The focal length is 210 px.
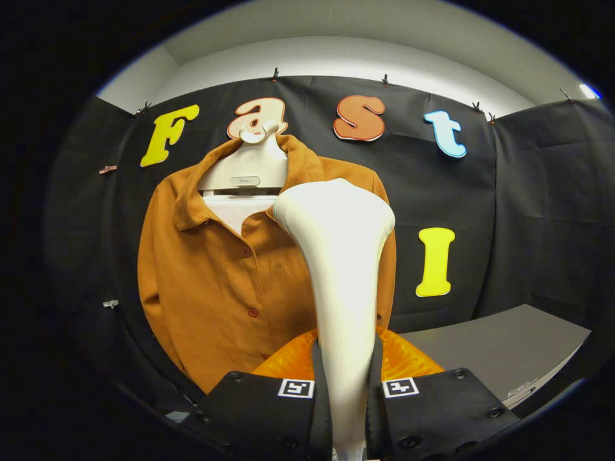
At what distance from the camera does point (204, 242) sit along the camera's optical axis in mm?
278

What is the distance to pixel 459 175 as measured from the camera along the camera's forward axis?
2.242ft

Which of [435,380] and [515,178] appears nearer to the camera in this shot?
[435,380]

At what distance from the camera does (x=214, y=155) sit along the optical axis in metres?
0.29

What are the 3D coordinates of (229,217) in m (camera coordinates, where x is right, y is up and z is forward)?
(-0.110, 0.021, 0.277)

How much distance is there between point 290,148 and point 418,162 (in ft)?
2.04

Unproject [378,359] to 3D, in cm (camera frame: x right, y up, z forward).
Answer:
(3.3, -7.5, 8.3)

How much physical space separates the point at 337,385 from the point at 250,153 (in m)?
0.34

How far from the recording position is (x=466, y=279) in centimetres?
69.6

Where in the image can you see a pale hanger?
[245, 169]

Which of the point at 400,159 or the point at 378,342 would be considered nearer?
the point at 378,342

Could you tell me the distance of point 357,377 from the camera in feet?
0.28

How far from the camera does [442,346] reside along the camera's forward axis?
0.30m

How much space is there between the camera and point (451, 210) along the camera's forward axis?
69.2 cm

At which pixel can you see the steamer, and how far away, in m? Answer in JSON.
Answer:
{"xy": [337, 257], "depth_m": 0.111}

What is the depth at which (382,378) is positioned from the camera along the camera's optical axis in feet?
0.22

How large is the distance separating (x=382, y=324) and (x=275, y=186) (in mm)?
280

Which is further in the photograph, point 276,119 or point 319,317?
point 276,119

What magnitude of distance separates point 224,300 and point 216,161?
0.813 ft
